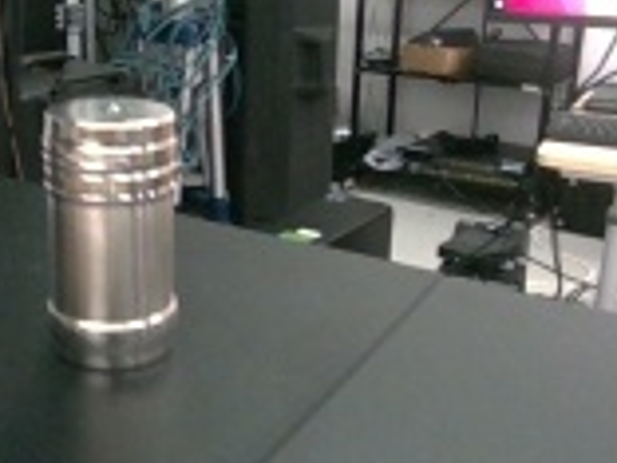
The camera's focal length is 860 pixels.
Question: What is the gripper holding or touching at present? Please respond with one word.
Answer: Nothing

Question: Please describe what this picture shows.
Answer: A shiny metal container stands on a dark tabletop, with shelving, cables and assorted equipment blurred in the background.

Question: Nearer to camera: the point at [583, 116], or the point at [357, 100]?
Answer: That would be the point at [583, 116].

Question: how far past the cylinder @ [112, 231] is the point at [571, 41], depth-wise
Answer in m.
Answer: That's about 2.74 m.

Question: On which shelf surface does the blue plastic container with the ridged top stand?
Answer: The container with the ridged top is silver metal rather than blue plastic, and it stands on a dark tabletop.

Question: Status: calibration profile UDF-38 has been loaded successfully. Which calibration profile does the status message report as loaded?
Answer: The status message reports that calibration profile UDF-38 has been loaded.

